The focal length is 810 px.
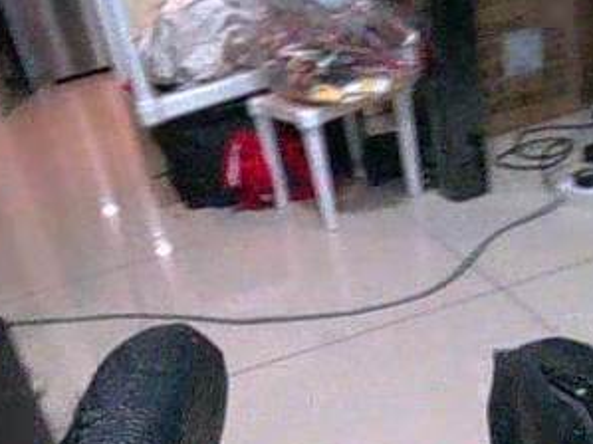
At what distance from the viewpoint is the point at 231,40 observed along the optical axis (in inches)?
70.81

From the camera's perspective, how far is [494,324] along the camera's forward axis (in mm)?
1177

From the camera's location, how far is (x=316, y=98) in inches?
59.10

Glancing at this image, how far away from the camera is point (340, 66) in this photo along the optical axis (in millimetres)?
1496

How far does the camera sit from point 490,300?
1.244 metres

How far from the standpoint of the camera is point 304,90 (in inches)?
59.41

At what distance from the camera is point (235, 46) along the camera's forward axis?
5.930 feet
